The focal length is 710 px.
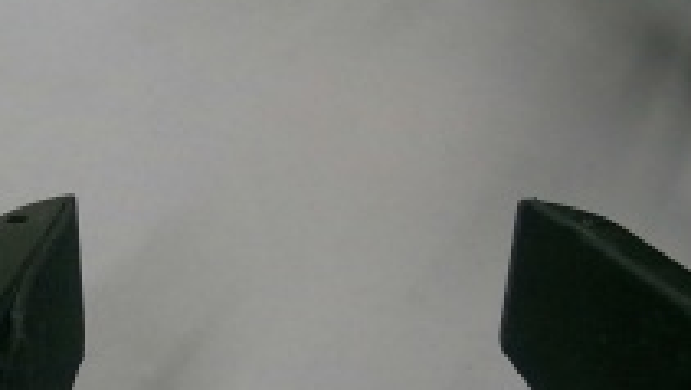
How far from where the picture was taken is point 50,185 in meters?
0.175

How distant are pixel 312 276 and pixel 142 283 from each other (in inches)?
1.87

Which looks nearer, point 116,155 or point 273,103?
point 116,155

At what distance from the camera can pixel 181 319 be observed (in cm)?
17.0

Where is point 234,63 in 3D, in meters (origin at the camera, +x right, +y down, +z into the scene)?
(-0.037, -0.042, 0.230)

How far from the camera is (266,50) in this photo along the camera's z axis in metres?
0.241

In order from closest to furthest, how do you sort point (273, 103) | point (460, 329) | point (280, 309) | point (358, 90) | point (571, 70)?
point (280, 309) < point (460, 329) < point (273, 103) < point (358, 90) < point (571, 70)

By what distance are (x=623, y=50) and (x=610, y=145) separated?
67mm

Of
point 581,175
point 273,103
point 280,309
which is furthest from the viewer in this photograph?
point 581,175

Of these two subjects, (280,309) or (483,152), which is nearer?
(280,309)

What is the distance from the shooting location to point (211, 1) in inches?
9.59

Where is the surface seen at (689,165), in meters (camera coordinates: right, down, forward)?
(0.132, -0.011, 0.305)

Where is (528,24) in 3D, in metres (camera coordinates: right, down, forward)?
(0.074, -0.070, 0.318)

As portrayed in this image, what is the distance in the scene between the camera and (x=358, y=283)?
0.200 meters

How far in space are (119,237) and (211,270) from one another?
0.025m

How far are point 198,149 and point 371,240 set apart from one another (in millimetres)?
57

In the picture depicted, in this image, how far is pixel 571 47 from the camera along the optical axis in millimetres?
321

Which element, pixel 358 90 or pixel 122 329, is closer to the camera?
pixel 122 329

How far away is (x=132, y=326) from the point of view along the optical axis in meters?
0.163

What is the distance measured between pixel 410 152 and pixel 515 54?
0.085m

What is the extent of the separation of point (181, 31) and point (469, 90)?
4.28 inches

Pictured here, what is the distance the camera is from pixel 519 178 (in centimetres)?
25.6

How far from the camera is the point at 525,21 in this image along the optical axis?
31.9cm
